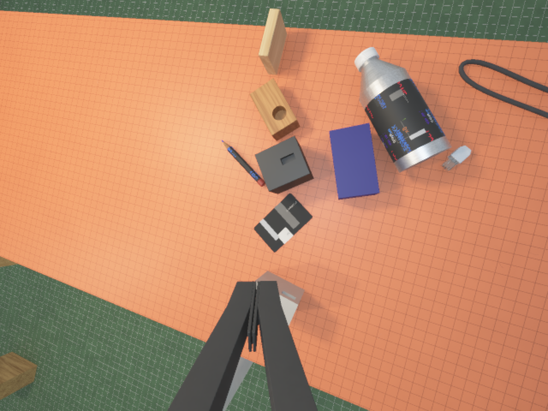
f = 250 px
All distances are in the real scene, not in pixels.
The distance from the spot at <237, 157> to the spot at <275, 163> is 3.6 inches.
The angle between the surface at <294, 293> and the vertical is 1°.
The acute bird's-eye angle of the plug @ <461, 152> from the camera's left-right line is 44°.
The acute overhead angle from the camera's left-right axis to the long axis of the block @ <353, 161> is 83°.
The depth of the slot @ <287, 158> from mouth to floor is 0.3 inches.
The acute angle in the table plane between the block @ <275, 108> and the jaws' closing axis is 62°.
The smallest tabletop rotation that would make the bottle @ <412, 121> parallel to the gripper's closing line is 65°.
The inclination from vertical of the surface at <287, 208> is 90°.
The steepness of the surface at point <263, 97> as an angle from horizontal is 0°.
